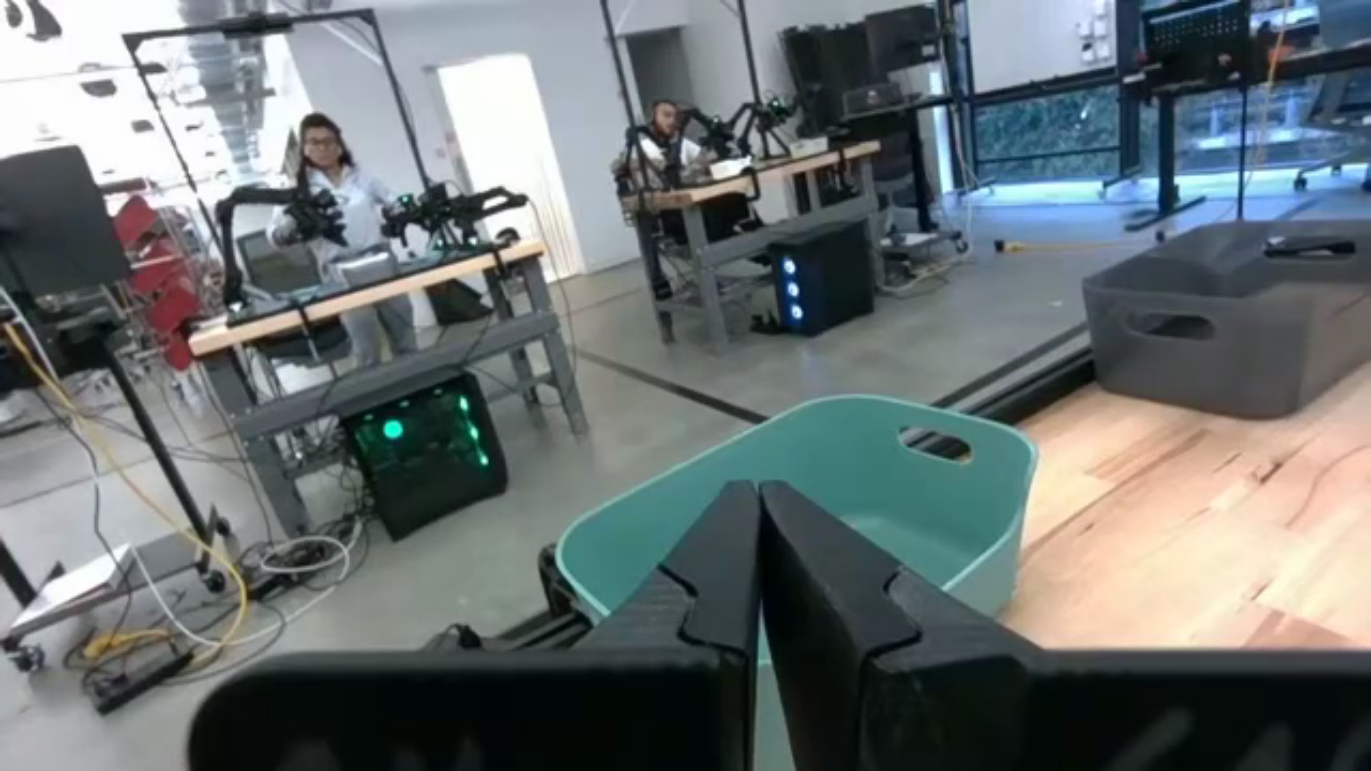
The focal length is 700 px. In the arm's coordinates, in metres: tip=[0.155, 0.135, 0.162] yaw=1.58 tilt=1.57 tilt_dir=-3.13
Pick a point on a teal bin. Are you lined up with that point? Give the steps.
Teal bin: pixel (935, 506)
Going straight down, the gripper lands: below the picture
Gap right in the picture ≈ 0.093 m
Gap up in the picture ≈ 0.242 m
Picture right, in the arm's axes = (cos(yaw), sin(yaw)) = (cos(1.58), sin(1.58)) = (-0.009, 1.000)
Picture up, in the arm's axes = (-sin(yaw), cos(yaw)) = (-1.000, -0.009)
Move = gap right * picture right + gap up * picture up = 0.093 * (-0.009, 1.000) + 0.242 * (-1.000, -0.009) = (-0.243, 0.091) m
Goal = tip + move = (0.155, 0.135) + (-0.243, 0.091) = (-0.088, 0.226) m
Length of the move = sqrt((-0.243)^2 + 0.091^2) = 0.259 m
Lined up (within 0.02 m)? 0.259 >= 0.02, so no
